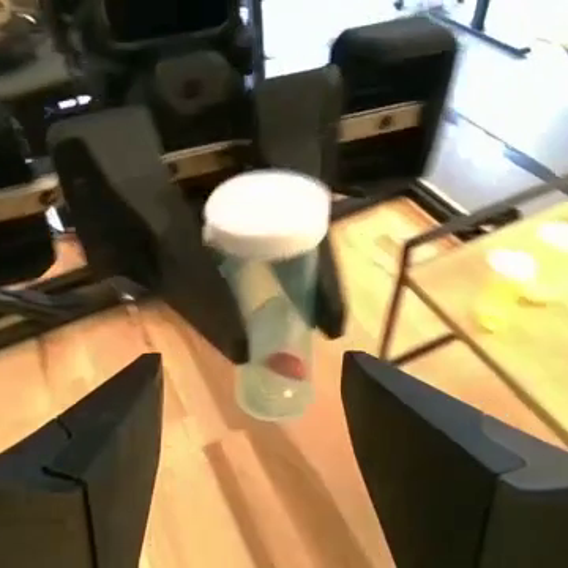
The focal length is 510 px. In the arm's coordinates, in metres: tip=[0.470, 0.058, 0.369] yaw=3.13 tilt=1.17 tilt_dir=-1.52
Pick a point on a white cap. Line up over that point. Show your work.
White cap: pixel (267, 213)
Going straight down, the gripper lands: below the image
Error right in the image: about 0.005 m
Error up in the image: about 0.022 m
Image right, in the arm's axes = (cos(yaw), sin(yaw)) = (cos(3.13), sin(3.13)) = (-1.000, 0.012)
Image up, in the arm's axes = (-sin(yaw), cos(yaw)) = (-0.012, -1.000)
Move = error right * image right + error up * image up = 0.005 * (-1.000, 0.012) + 0.022 * (-0.012, -1.000) = (-0.005, -0.022) m
Goal = tip + move = (0.470, 0.058) + (-0.005, -0.022) = (0.465, 0.036) m
Length of the move = sqrt((-0.005)^2 + (-0.022)^2) = 0.023 m
Lined up already (within 0.02 m)? 0.023 >= 0.02, so no
